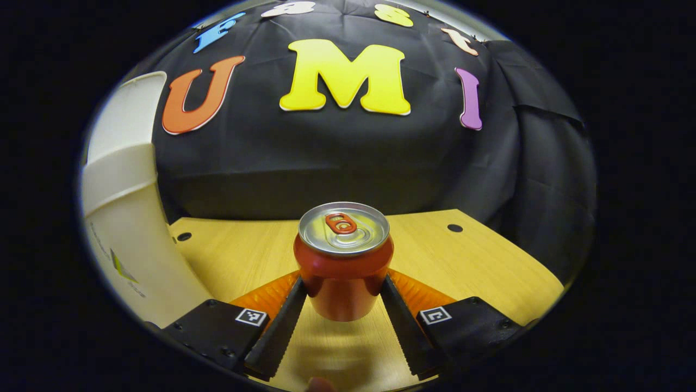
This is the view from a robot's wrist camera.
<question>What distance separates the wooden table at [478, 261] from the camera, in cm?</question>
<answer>In camera coordinates, the wooden table at [478, 261] has a depth of 31.6 centimeters.</answer>
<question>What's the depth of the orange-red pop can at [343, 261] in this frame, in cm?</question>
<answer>From the viewpoint of this photo, the orange-red pop can at [343, 261] is 8.5 centimeters away.</answer>
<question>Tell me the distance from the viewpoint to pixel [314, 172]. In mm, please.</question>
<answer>From where the picture was taken, pixel [314, 172] is about 440 millimeters away.</answer>
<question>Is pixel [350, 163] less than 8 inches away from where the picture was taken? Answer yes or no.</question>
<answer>No</answer>
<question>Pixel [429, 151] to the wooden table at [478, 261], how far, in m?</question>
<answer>Between pixel [429, 151] and the wooden table at [478, 261], the distance is 0.384 meters.</answer>
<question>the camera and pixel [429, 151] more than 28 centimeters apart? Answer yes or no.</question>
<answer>Yes</answer>
